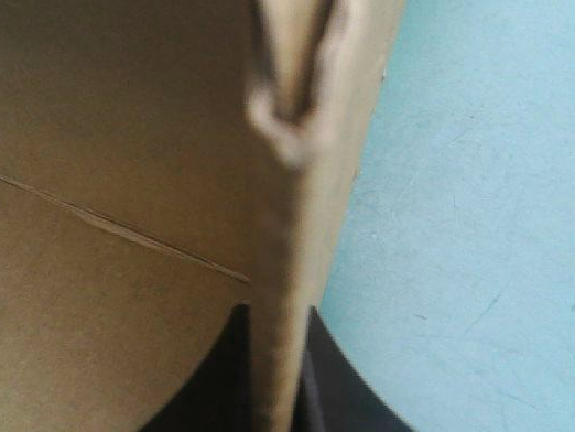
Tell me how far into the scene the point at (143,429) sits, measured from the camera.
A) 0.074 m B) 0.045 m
A
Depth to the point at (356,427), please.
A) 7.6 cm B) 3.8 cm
A
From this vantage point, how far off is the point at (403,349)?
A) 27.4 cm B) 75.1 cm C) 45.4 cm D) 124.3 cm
A
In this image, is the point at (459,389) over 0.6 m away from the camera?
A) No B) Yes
A
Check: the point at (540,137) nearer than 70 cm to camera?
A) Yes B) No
A
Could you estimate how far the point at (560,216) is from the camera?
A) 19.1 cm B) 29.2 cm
B
